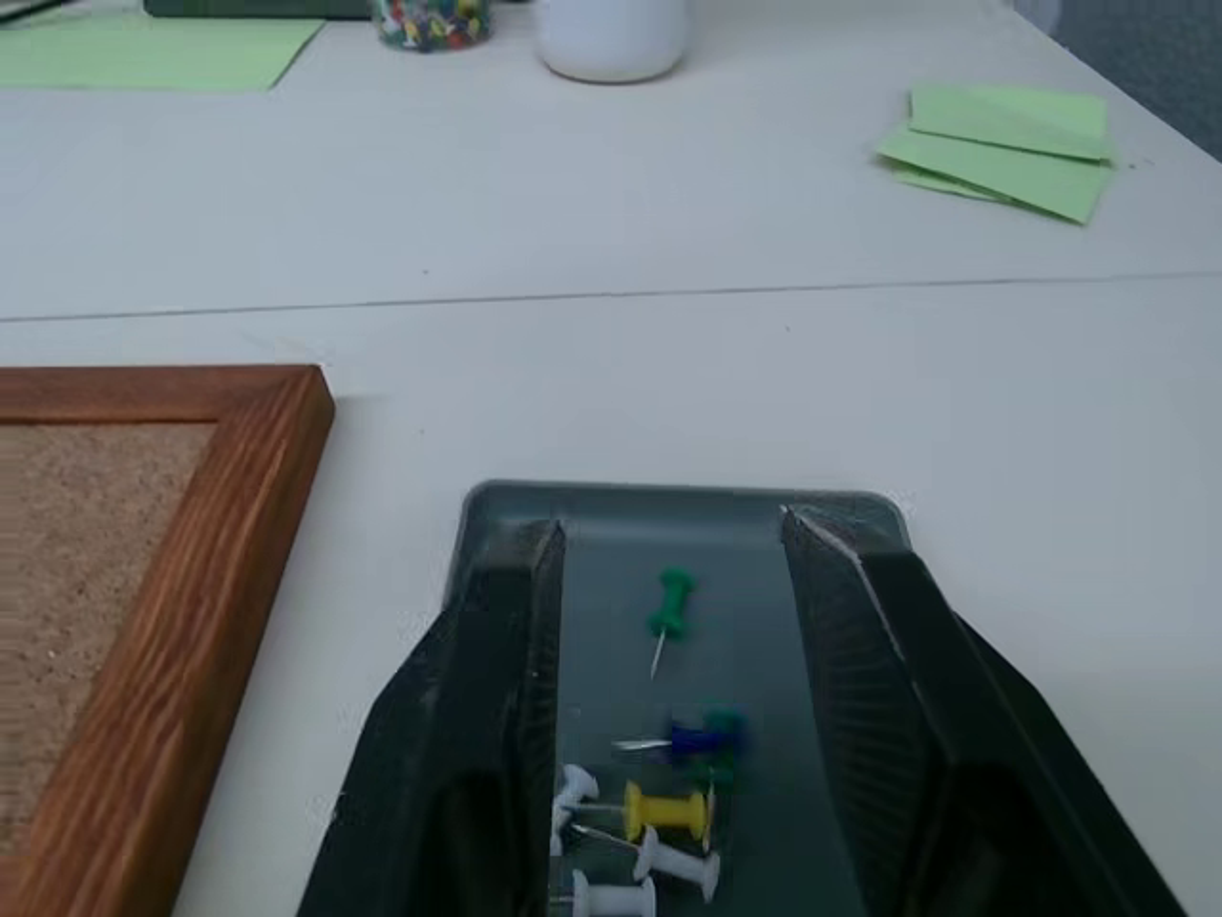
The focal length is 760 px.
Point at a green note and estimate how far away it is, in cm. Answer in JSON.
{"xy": [1003, 115], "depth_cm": 35.2}
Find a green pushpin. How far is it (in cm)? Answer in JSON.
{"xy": [669, 621], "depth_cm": 17.6}
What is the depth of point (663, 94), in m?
0.376
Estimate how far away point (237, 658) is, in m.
0.160
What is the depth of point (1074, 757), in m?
0.060
